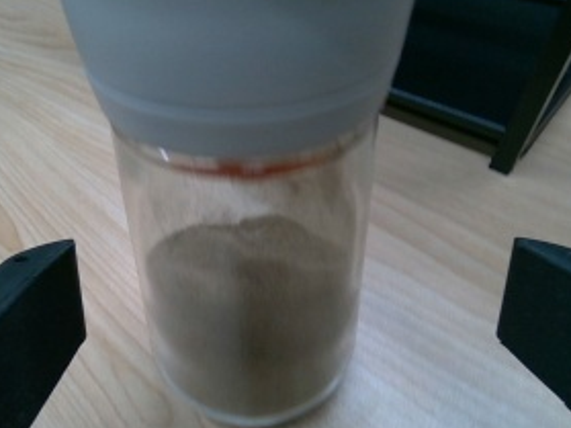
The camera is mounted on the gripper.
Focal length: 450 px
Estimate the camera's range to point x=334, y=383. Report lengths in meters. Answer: About 0.122 meters
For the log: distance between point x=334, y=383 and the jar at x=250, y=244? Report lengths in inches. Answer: About 2.3 inches
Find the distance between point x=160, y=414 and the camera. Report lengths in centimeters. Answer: About 11.8 centimeters
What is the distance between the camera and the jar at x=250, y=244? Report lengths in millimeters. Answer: About 84 millimeters
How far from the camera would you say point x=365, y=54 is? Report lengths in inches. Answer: About 2.6 inches
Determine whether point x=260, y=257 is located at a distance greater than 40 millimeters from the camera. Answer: Yes
